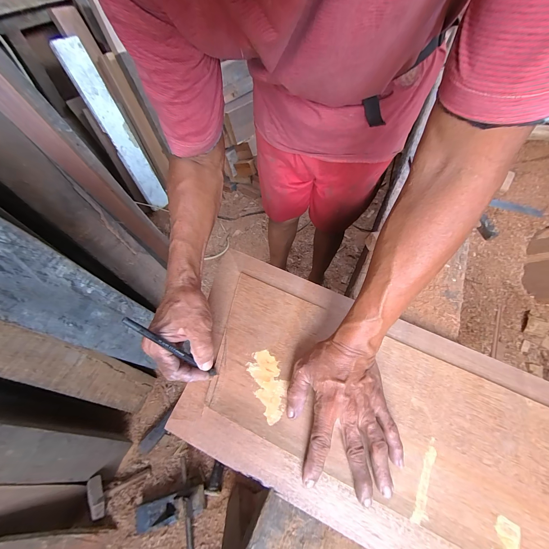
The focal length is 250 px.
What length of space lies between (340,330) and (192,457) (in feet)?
2.496

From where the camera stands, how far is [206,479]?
751mm

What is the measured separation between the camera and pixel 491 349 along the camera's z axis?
0.680 m

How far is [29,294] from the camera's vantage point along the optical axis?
47.3 cm

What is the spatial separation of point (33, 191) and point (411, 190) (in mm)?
768

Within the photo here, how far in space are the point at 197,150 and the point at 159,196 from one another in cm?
115.5

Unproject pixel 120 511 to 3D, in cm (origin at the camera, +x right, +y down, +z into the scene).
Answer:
(-42.6, 65.6, 69.5)

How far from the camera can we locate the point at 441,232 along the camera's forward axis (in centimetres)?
24.2

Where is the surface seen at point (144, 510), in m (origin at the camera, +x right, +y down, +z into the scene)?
(-0.349, 0.634, 0.676)

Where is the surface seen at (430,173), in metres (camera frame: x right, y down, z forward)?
(0.151, -0.098, 0.242)

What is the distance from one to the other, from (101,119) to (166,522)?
150.5 centimetres

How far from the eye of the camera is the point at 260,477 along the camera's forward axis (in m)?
0.296

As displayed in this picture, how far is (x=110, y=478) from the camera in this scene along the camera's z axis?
72.8 centimetres

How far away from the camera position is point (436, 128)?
22.1cm

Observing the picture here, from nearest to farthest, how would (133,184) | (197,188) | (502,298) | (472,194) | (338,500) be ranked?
1. (472,194)
2. (338,500)
3. (197,188)
4. (502,298)
5. (133,184)

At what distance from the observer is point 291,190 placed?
26.86 inches

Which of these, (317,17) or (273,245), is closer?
(317,17)

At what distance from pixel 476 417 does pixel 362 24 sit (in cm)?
46.5

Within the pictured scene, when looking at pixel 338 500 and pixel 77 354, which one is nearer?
pixel 338 500

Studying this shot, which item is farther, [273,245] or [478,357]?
[273,245]

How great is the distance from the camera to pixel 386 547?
0.886 feet

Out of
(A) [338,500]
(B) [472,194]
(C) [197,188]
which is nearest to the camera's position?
(B) [472,194]

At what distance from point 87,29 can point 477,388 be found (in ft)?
5.724
